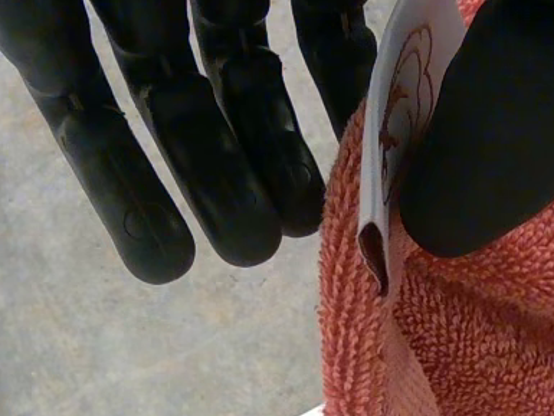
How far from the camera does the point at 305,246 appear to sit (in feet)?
2.067

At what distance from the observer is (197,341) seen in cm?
61.2

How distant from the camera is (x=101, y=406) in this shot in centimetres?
59.9

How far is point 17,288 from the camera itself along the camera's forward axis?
1.980ft

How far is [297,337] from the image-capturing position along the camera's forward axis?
621 mm

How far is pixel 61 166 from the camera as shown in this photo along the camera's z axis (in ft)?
2.027

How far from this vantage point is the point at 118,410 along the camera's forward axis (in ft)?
1.969

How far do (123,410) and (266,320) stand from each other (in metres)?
0.183

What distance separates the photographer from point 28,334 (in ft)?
1.969

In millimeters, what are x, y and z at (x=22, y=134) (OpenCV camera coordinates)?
(-267, -76, 617)

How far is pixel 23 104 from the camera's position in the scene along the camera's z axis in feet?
2.035

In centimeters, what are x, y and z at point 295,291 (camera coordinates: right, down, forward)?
(2.1, 9.3, 62.5)

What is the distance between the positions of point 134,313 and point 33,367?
119 mm

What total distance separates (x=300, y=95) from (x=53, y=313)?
35.5 centimetres

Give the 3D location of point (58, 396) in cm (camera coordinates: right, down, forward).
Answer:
(-23.3, 20.1, 59.7)

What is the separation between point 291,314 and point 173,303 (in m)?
0.129

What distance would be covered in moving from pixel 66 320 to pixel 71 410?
3.84 inches
